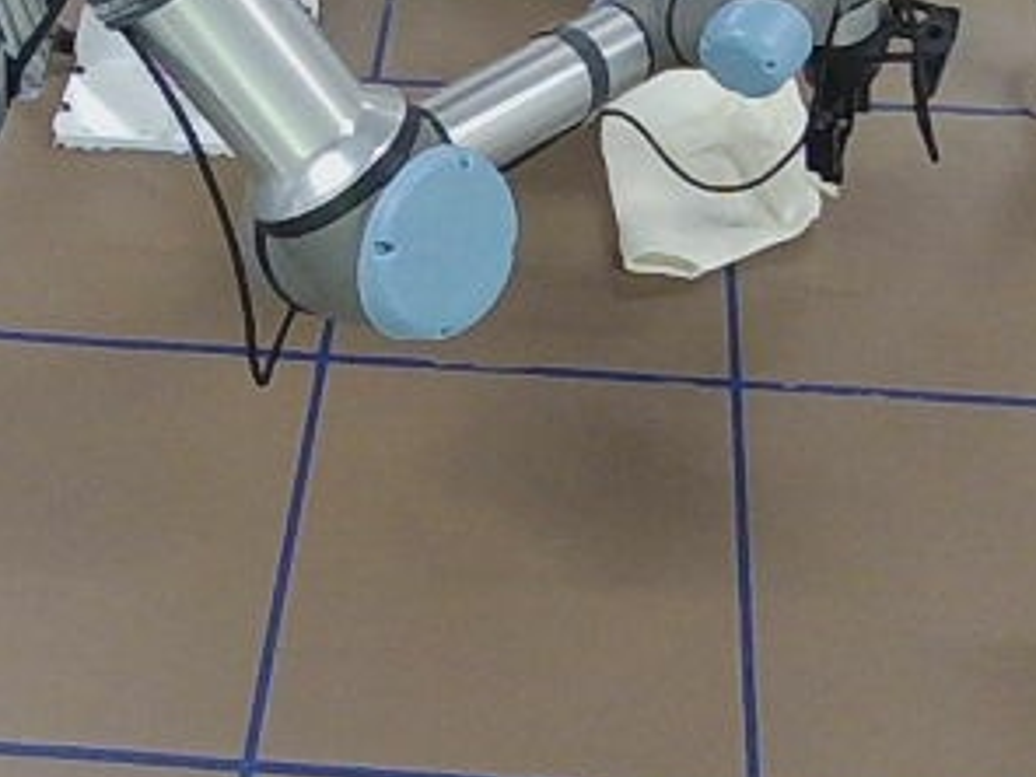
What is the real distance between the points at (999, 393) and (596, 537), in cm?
42.2
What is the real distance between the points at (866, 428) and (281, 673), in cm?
57.9
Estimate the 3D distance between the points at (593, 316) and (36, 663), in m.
0.604
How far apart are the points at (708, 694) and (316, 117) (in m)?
0.587
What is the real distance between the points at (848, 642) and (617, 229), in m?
0.486
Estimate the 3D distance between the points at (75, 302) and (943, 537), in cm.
86.0
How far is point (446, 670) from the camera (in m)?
1.067
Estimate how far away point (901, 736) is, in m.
1.038
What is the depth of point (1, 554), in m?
1.132
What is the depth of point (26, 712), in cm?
104.9
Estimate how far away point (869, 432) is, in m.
1.208
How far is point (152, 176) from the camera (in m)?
1.366
